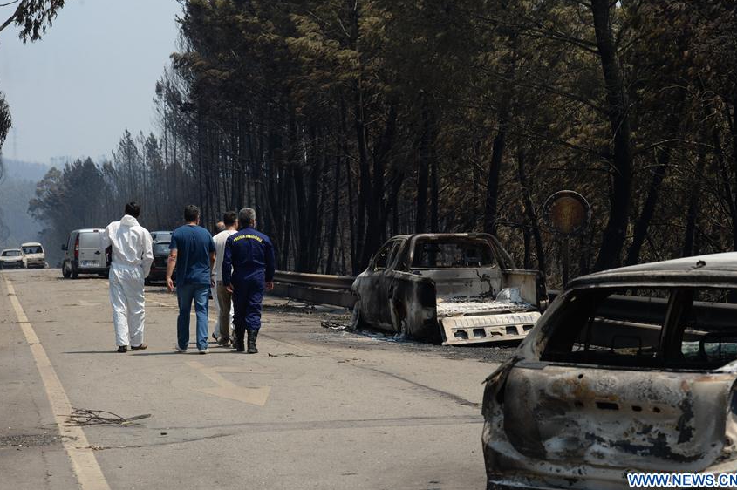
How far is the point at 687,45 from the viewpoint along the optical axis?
1849 cm

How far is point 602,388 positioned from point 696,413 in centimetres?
44

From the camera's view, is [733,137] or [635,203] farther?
[635,203]

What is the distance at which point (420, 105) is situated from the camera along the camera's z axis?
91.0 ft

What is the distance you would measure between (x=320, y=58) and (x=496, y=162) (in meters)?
6.23

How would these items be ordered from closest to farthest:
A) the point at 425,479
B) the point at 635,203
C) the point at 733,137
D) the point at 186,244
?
1. the point at 425,479
2. the point at 186,244
3. the point at 733,137
4. the point at 635,203

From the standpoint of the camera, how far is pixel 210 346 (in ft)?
53.1

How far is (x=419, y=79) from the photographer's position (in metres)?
25.6

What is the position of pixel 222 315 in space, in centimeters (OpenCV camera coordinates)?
(-204, 98, 1601)

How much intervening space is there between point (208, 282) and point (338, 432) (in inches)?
261

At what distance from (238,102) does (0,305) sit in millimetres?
21724

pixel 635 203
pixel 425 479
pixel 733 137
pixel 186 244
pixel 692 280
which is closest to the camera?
pixel 692 280

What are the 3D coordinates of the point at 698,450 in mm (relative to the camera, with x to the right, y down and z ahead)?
(1352, 842, 4688)

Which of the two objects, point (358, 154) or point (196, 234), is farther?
point (358, 154)

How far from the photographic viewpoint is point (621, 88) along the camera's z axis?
22818 millimetres

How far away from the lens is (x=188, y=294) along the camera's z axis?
15026 millimetres

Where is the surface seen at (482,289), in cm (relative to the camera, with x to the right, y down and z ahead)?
(177, 70, 1771)

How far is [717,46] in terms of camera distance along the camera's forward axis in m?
17.2

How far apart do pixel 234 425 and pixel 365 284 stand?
9.62m

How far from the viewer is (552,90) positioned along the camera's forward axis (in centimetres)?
2399

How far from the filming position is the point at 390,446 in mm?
8222

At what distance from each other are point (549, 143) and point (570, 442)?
71.3 ft

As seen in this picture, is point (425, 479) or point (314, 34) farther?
point (314, 34)
